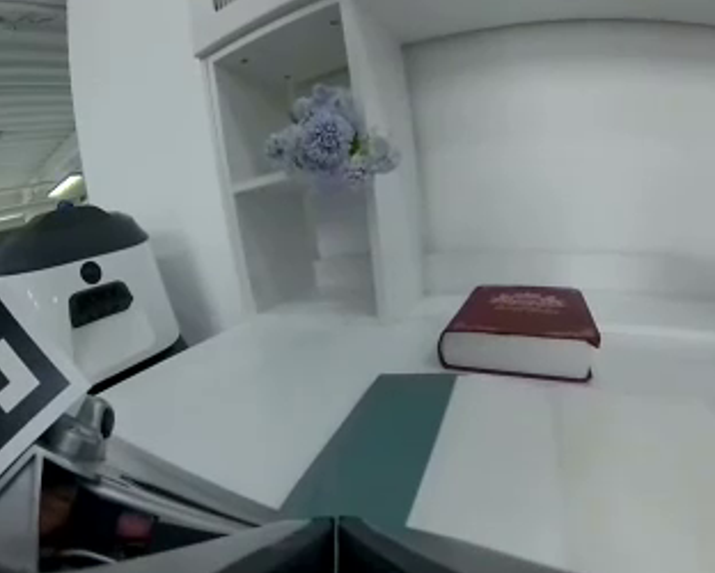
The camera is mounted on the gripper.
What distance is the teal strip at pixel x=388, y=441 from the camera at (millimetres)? Roughly 257 millimetres
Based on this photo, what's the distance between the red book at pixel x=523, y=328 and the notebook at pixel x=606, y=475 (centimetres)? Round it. Roughly 18 centimetres
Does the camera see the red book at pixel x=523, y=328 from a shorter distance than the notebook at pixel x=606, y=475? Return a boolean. False
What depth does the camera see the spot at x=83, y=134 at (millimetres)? Roughly 1217 millimetres
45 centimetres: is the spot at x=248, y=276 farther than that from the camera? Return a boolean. True
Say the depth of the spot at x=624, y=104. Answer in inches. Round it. Roughly 20 inches
